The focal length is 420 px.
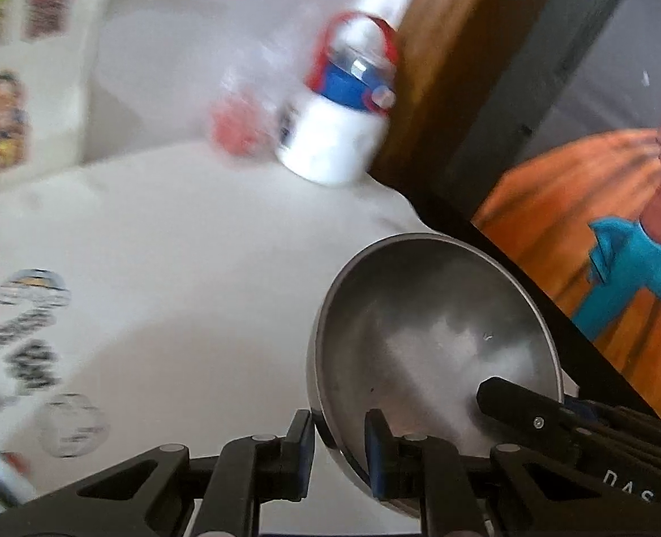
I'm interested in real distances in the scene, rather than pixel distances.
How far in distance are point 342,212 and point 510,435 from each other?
0.324 metres

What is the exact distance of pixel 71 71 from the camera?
11.68 inches

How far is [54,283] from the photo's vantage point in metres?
0.269

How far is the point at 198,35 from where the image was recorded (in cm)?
37.2

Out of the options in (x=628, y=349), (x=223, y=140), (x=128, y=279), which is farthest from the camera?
(x=628, y=349)

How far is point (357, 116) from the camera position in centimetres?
42.4

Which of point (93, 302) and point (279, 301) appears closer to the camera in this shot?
point (93, 302)

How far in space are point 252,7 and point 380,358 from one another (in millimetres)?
398

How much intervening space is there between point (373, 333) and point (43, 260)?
26.5 cm

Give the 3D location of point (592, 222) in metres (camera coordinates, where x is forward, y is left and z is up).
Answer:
(0.584, -0.418, 0.085)

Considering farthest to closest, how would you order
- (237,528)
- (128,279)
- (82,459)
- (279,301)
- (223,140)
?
(223,140)
(279,301)
(128,279)
(82,459)
(237,528)

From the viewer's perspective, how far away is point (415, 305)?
197mm

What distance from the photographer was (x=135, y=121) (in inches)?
15.42

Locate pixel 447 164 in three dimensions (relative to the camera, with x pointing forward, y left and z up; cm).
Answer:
(72.6, -20.8, 19.0)

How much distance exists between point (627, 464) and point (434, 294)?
0.401ft

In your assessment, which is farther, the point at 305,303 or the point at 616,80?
the point at 616,80

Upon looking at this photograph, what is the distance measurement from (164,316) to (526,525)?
277mm

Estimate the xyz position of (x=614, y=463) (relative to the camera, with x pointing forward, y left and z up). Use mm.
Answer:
(92, -83, -54)

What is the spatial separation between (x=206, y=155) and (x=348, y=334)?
0.340 m

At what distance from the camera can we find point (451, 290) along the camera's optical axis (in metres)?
0.198

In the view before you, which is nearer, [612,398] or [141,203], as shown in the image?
[141,203]

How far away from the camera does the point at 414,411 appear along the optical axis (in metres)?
0.177

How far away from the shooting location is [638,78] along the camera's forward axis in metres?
0.458
